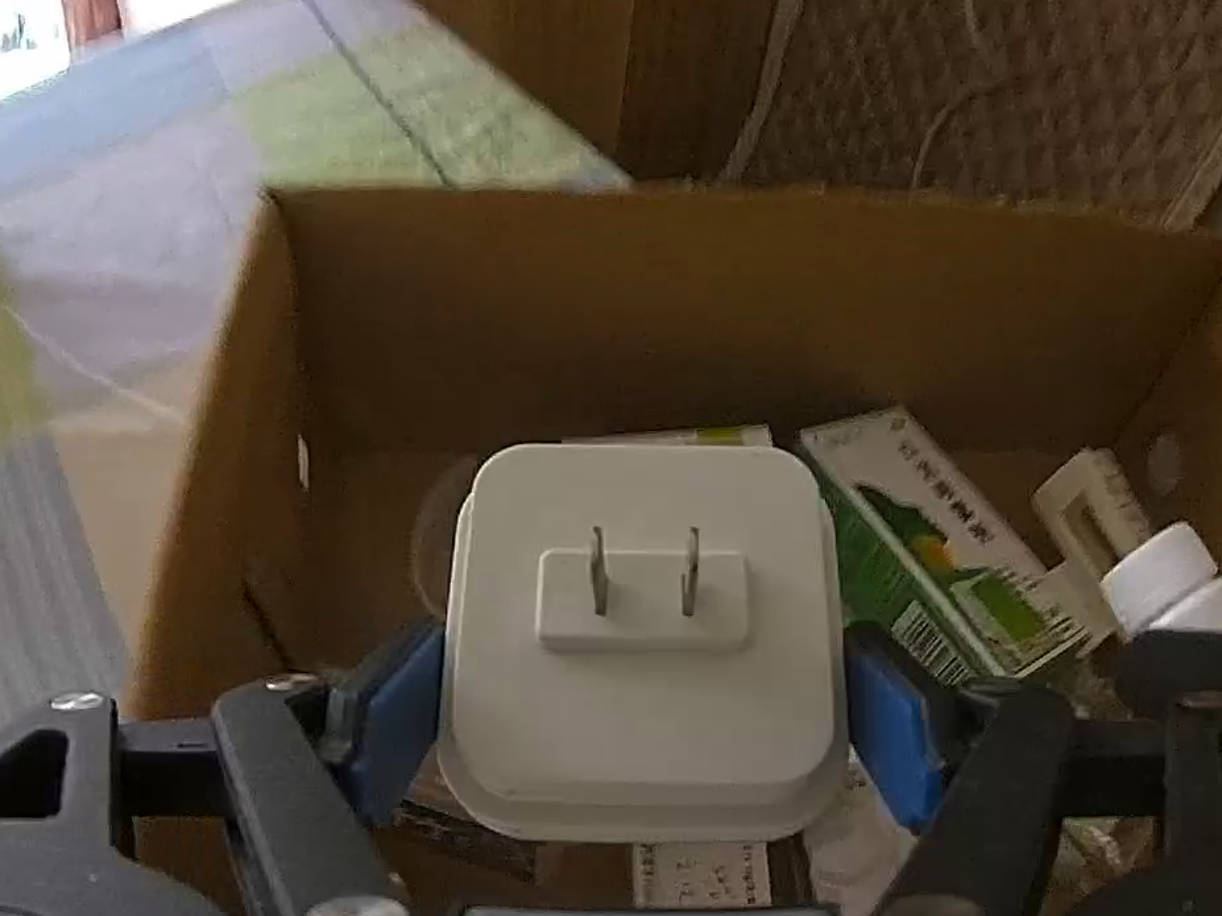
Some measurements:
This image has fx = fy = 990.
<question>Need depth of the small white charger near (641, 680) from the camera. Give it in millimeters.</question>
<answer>134 mm</answer>
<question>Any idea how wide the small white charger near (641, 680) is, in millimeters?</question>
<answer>57 mm</answer>
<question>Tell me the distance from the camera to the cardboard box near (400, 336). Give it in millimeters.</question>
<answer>313 mm</answer>
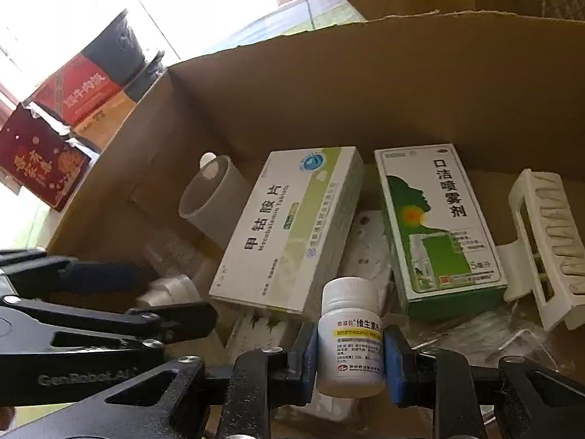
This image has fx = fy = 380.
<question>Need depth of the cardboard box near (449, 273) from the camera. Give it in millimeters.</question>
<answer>195 mm</answer>
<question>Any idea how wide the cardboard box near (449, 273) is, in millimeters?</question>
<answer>58 mm</answer>
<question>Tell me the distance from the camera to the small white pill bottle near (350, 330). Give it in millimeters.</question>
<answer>127 mm</answer>
